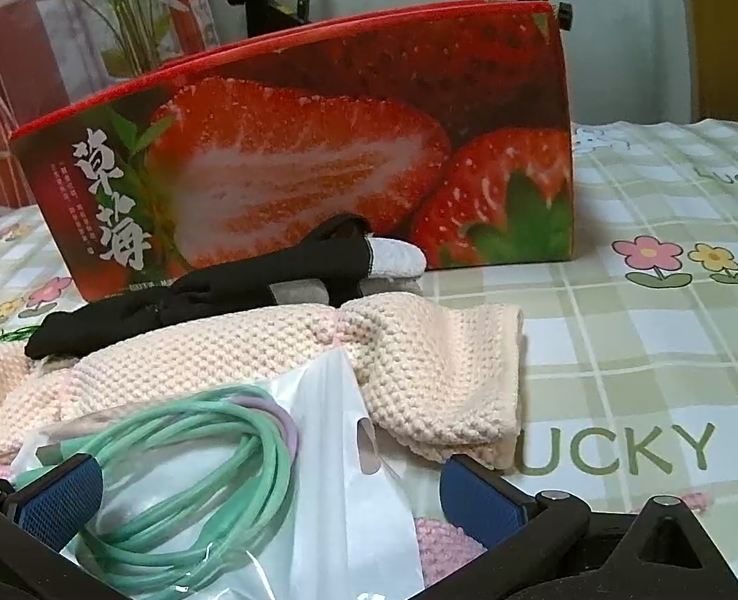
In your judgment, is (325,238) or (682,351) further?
(325,238)

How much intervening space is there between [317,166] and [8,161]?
0.637 metres

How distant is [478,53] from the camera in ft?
0.682

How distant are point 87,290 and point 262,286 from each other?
165 millimetres

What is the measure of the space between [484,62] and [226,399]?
0.578ft

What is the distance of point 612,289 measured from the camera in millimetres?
233

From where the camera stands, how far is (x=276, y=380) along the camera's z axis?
182 millimetres

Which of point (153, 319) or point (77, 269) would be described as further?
point (77, 269)

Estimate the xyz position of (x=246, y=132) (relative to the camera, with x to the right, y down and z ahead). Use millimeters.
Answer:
(-57, -83, 240)

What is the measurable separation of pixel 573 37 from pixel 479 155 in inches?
42.40

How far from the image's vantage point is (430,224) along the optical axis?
10.14 inches

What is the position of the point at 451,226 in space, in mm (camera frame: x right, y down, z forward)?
(42, -37, 257)

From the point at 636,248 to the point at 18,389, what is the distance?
12.83 inches

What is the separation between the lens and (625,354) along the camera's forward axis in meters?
0.193

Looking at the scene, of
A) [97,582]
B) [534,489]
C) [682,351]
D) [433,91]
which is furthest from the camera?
[433,91]

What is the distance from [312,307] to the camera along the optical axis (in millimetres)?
199

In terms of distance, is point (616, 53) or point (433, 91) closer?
point (433, 91)

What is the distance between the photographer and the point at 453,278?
26.3 centimetres

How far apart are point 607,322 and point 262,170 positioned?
0.178 metres

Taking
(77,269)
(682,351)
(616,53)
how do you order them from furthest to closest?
(616,53) > (77,269) > (682,351)

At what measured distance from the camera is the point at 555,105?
0.709 ft

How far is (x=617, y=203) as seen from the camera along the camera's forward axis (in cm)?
30.8

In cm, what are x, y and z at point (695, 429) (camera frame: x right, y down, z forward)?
(11.8, 4.1, 15.3)
